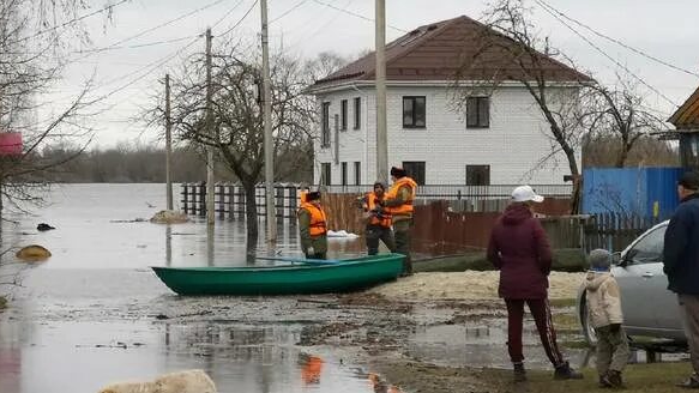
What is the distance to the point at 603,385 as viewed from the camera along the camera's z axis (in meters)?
14.4

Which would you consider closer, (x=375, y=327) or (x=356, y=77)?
(x=375, y=327)

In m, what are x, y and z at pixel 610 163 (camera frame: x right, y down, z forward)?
(11.53, -1.45, 71.66)

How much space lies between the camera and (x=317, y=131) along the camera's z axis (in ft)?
247

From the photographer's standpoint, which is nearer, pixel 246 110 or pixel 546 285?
pixel 546 285

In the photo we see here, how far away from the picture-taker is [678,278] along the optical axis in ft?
45.6

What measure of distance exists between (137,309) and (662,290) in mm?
11037

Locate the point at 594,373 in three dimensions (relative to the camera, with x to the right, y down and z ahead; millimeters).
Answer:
(2382, 1724, 15776)

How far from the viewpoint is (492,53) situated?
5915 centimetres

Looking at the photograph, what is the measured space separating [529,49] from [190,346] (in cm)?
2516

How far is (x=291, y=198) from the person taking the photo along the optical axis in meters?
72.0

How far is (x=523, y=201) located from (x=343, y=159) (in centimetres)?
5345

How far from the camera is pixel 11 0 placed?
98.2ft

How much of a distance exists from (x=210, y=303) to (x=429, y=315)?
4372 millimetres

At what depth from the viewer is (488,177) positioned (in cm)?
6466

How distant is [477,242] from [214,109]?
861 inches

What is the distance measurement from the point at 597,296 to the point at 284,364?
15.6ft

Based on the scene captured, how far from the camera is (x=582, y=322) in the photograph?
1728cm

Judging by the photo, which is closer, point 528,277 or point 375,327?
point 528,277

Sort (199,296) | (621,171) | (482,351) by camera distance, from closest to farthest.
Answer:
1. (482,351)
2. (199,296)
3. (621,171)

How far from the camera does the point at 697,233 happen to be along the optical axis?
548 inches

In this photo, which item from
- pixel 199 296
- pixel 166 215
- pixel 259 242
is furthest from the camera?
pixel 166 215

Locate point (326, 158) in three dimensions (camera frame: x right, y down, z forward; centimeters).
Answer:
(-102, -169, 7192)
